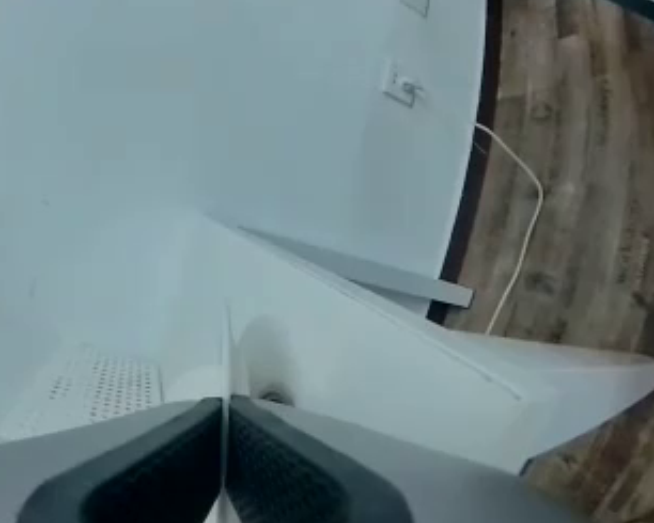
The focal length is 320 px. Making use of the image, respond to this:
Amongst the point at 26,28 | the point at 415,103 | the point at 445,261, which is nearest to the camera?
the point at 26,28

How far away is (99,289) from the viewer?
1.702 feet

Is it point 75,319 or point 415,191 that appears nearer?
point 75,319

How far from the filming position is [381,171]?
2.537ft

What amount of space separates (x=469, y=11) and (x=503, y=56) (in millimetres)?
175

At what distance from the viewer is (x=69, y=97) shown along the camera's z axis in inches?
16.31

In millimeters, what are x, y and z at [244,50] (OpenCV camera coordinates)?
(-143, -424, 558)

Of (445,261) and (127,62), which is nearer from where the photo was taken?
(127,62)

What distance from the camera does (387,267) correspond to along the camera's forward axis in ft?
2.648

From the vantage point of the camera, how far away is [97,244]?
0.500 m

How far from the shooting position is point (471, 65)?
0.871 metres

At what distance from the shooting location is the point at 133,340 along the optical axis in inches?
22.52

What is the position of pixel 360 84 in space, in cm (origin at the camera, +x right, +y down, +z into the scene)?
(9.2, -40.0, 70.1)

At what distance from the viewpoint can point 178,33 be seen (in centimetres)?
48.6

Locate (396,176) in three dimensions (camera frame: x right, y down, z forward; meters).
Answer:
(0.174, -0.204, 0.798)

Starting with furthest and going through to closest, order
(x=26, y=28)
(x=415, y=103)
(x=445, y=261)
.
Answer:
(x=445, y=261), (x=415, y=103), (x=26, y=28)

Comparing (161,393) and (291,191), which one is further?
(291,191)

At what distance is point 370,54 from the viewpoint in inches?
27.56

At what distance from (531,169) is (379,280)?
1.685 ft

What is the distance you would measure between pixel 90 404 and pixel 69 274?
0.885ft

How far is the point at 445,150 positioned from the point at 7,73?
1026 mm

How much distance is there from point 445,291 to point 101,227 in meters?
0.842

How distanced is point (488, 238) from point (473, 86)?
434 mm
